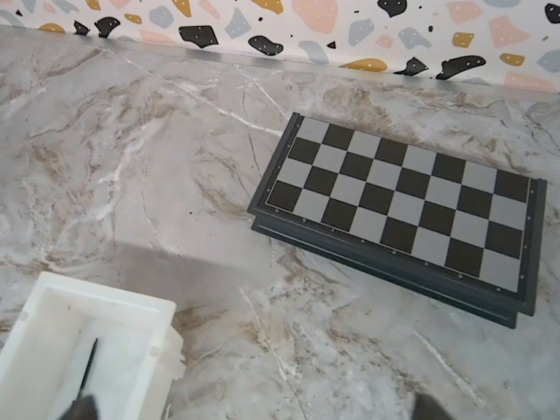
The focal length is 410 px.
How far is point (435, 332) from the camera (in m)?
0.354
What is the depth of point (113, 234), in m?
0.440
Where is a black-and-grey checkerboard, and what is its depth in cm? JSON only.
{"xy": [359, 196], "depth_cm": 38.8}
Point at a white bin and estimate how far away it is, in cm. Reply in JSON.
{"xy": [73, 311], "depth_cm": 37.3}
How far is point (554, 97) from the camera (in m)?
0.472
